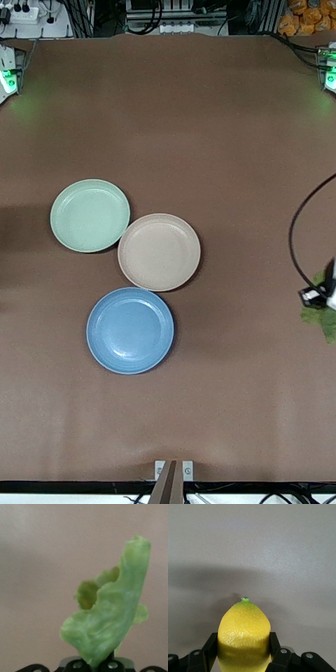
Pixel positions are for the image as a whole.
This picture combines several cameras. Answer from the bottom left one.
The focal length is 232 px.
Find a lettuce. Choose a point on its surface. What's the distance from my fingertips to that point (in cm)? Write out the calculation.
Where the fingertips would meet: pixel (100, 654), depth ≈ 16.4 cm
Lettuce: pixel (108, 608), depth ≈ 11.8 cm
Ahead = object depth − fingertip depth = 11.8 − 16.4 = -4.6 cm
Right of the fingertips ≈ 0.7 cm
Down from the fingertips ≈ -4.1 cm
Straight-line distance = √(ahead² + right² + down²) = √((-4.6)² + 0.7² + (-4.1)²) = 6.2 cm
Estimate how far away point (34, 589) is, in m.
0.404
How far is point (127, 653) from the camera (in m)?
0.429
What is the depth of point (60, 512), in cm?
39.4
